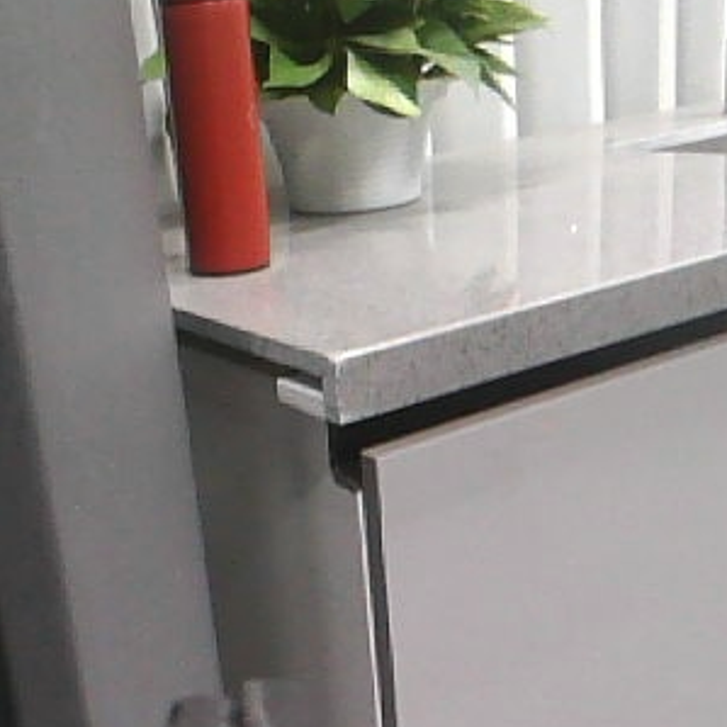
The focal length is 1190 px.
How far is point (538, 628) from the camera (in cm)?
92.1
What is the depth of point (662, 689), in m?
1.023
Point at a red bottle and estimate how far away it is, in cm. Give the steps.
Position in the image: (215, 115)
Opposite edges: (172, 117), (259, 108)
Size in pixels = √((259 − 172)² + (117 − 108)²) = 87 px
Physical size ≈ 7.2 cm
Depth = focal length × physical size / size in pixels = 1190 × 7.2 / 87 = 98.5 cm
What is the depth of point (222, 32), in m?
0.938
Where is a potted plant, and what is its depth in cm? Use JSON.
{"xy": [353, 27], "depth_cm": 110.7}
